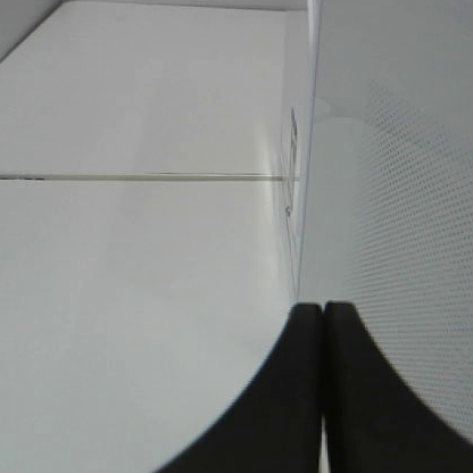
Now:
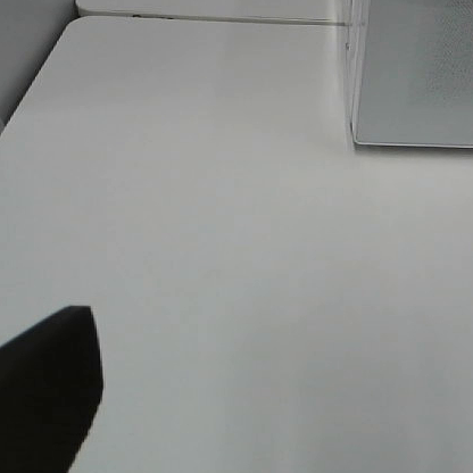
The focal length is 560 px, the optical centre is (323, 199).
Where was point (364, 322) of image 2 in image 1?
out of view
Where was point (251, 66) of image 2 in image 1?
[152, 244]
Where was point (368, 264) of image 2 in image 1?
out of view
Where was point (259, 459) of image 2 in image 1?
out of view
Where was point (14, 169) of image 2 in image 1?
out of view
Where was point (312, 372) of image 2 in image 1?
out of view
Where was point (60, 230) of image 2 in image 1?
out of view
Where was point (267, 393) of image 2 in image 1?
out of view
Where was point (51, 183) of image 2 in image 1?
out of view
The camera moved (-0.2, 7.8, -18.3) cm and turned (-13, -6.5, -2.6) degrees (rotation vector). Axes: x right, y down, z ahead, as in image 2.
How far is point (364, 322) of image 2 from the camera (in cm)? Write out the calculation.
In image 1: out of view, so can't triangulate
Depth ≈ 40.8 cm
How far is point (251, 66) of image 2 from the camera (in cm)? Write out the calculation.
In image 1: (152, 244)
Lens distortion: small
Corrected for the turn = (152, 244) rotated by (13, 6.5, 2.6) degrees = (219, 110)
Disparity in y = 110 − 66 = 44 px
Pixels from centre = 110 − 199 = -89 px
Depth = (focal length × move down − pixels from centre × move ahead) ÷ disparity = (560 × 7.8 − (-89) × (-18.3)) ÷ 44 = (4368 − 1628.7) ÷ 44 = 2739.3 ÷ 44 = 62.3 cm
